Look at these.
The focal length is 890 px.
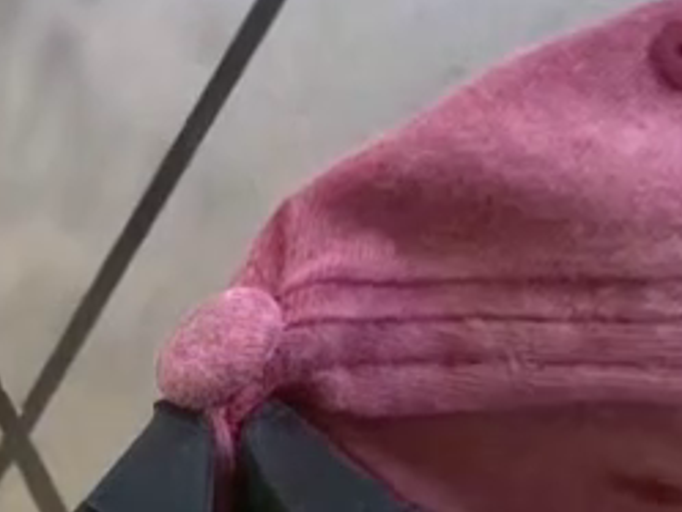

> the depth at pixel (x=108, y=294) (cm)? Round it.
172 cm.
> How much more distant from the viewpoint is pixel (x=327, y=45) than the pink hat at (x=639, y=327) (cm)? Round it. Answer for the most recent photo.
142 cm.
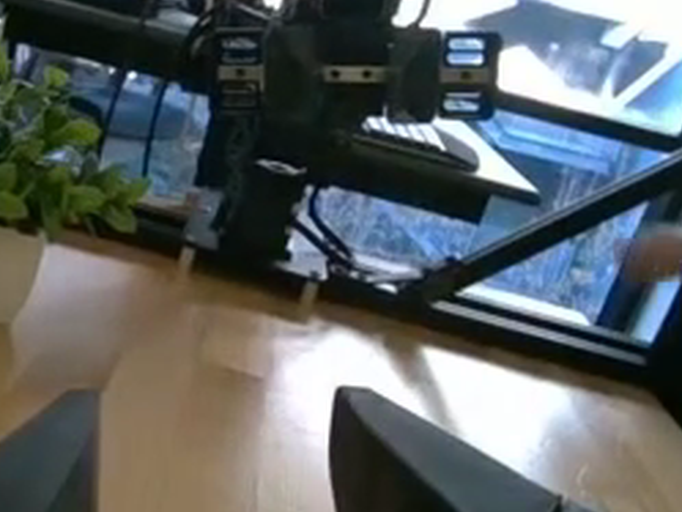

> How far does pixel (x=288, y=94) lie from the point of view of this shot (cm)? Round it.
59 cm.
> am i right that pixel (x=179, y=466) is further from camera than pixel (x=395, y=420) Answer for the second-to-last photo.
No.
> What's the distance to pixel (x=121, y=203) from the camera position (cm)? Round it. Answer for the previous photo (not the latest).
176 cm.
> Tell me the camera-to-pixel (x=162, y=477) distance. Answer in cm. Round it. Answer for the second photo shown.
44 cm.
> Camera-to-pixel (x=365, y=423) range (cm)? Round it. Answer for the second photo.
10 cm.
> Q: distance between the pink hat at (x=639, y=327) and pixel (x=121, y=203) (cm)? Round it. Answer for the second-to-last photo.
172 cm.
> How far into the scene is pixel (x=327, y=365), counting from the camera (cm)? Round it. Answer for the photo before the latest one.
11 cm.
